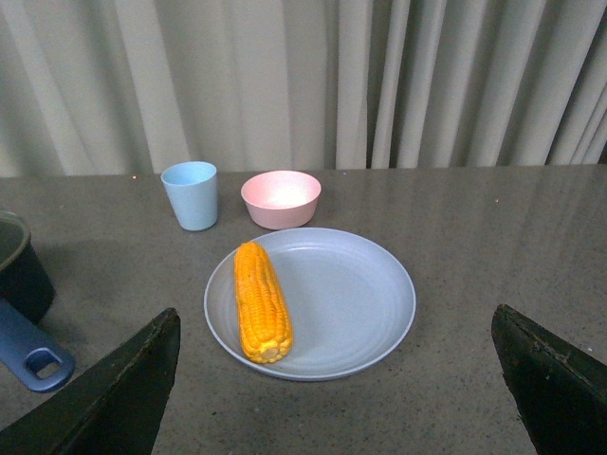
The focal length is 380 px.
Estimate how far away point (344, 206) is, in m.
0.598
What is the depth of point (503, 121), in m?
0.667
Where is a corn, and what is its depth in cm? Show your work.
Pixel: (261, 300)
Edges: (236, 305), (284, 299)
Size in the image = sqrt((284 - 236)**2 + (305 - 299)**2) = 48 px
True size ~ 4.7 cm
Depth = focal length * true size / size in the image = 380 * 4.7 / 48 = 37.2 cm
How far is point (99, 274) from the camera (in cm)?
46.4
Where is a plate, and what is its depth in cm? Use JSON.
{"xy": [351, 295], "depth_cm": 42.3}
